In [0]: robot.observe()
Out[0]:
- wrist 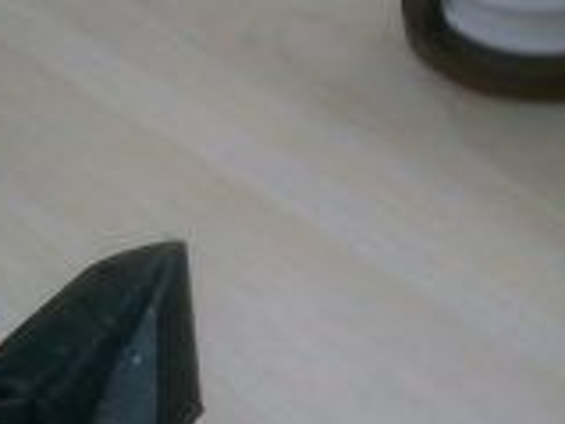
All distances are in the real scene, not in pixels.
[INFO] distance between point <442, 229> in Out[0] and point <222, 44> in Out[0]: 5 inches
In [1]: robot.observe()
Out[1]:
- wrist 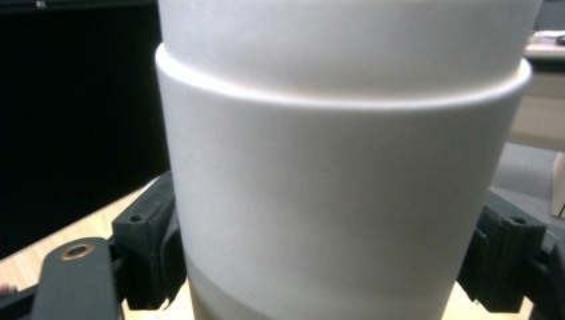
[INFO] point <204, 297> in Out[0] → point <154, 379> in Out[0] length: 5 inches
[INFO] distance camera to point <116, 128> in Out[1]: 29 inches
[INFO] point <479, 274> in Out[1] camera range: 3 inches
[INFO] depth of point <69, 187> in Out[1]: 25 inches
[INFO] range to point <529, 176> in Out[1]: 65 inches
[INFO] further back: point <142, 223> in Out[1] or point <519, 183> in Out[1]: Point <519, 183> in Out[1]
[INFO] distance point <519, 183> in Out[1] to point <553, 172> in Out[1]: 8 inches
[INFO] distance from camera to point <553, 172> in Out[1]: 64 inches
